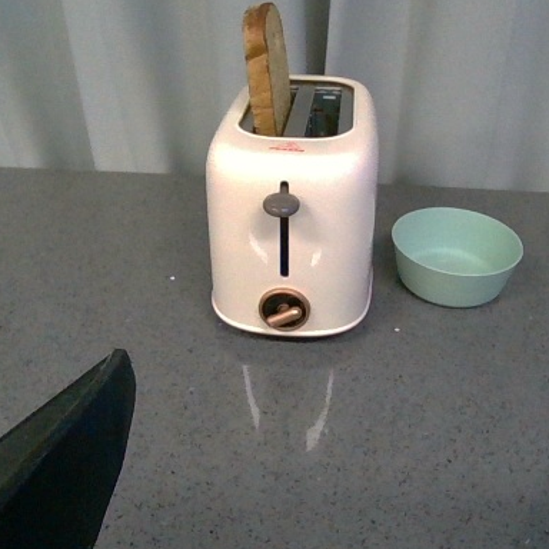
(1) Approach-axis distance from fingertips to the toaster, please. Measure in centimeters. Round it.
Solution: 27
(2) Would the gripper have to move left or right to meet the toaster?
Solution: left
